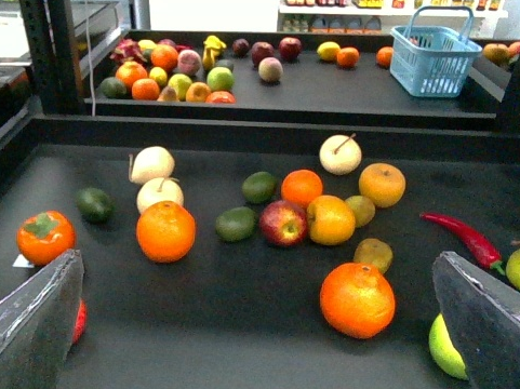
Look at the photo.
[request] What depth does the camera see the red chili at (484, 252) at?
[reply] 71.7 centimeters, roughly.
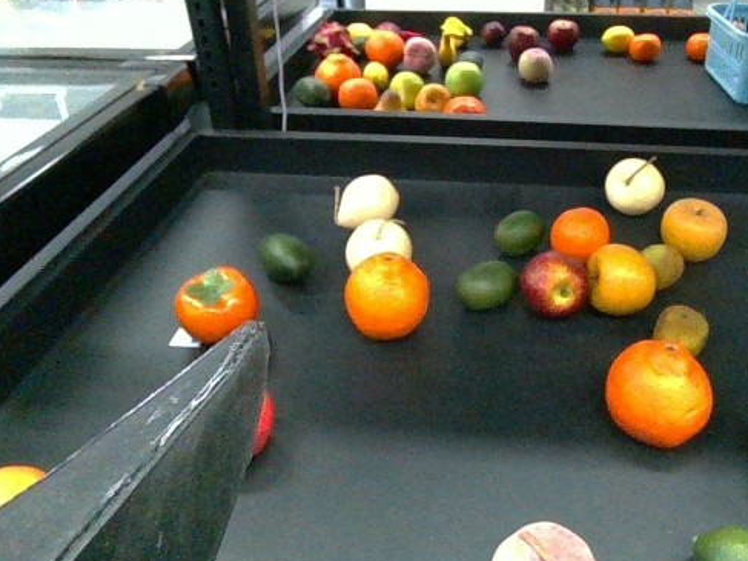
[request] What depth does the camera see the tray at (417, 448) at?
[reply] 59.9 centimeters, roughly.
